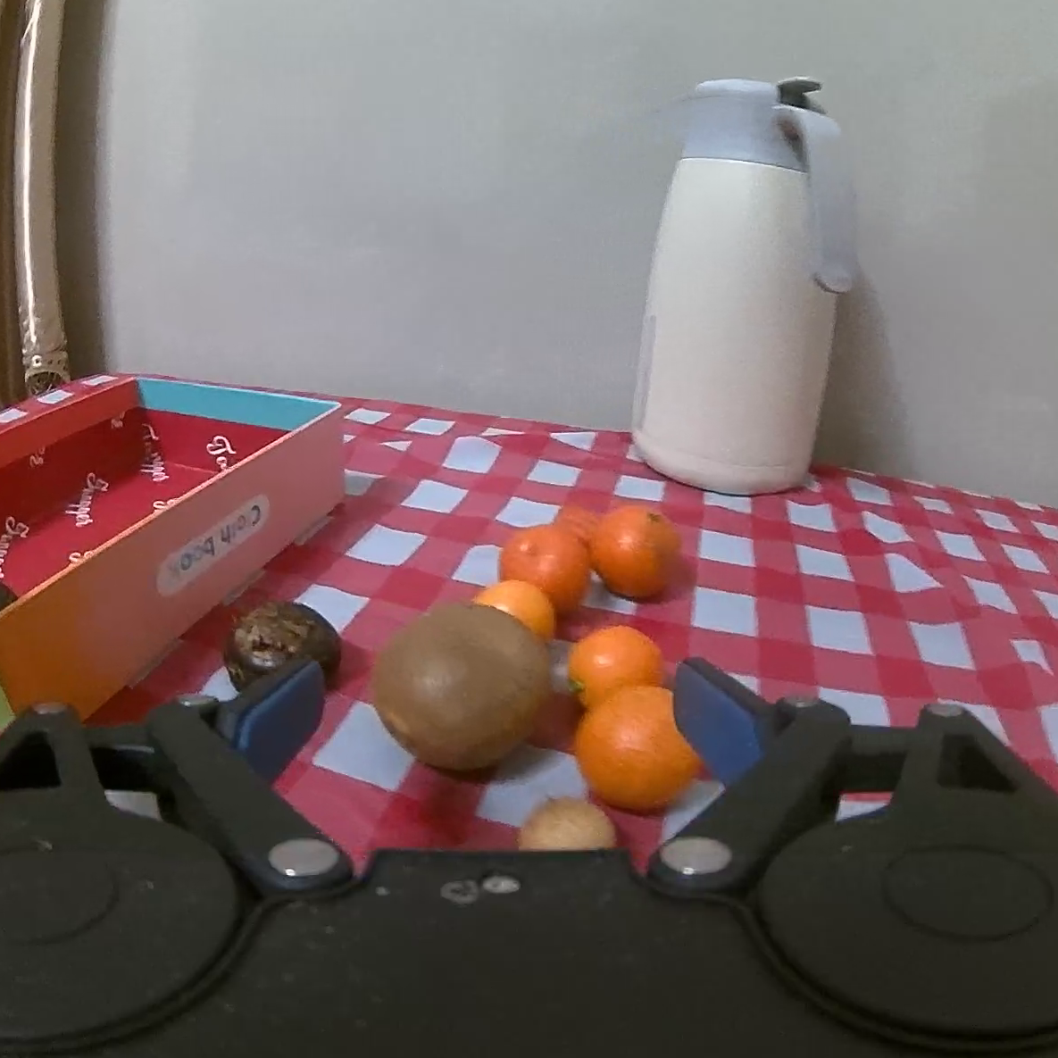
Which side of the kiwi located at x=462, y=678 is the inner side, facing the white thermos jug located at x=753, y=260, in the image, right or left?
Right.
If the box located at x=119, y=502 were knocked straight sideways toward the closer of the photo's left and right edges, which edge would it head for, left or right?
Left.
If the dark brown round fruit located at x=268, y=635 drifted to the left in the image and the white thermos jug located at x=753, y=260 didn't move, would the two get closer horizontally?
No.
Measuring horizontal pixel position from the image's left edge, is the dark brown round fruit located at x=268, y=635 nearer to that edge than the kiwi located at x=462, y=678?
Yes.
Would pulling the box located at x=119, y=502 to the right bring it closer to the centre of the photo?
Yes.
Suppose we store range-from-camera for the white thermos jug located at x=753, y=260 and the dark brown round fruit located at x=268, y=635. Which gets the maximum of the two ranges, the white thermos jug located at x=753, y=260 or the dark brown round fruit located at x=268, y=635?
The white thermos jug.
